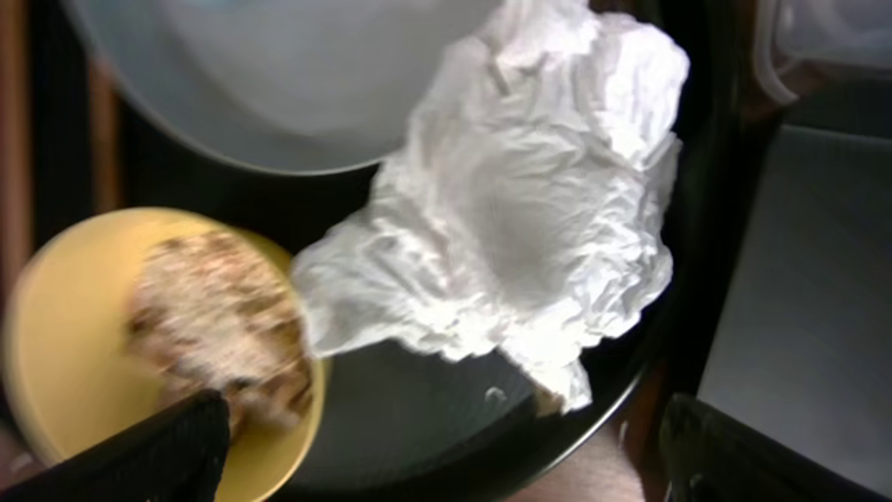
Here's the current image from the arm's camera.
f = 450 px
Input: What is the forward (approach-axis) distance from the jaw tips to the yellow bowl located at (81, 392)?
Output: 8.2 cm
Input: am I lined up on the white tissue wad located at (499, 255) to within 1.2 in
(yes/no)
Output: yes
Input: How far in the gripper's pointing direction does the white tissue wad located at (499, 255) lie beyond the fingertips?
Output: 6.4 cm
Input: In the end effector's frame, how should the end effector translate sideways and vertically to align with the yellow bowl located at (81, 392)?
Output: left by 16.1 cm / down by 7.0 cm
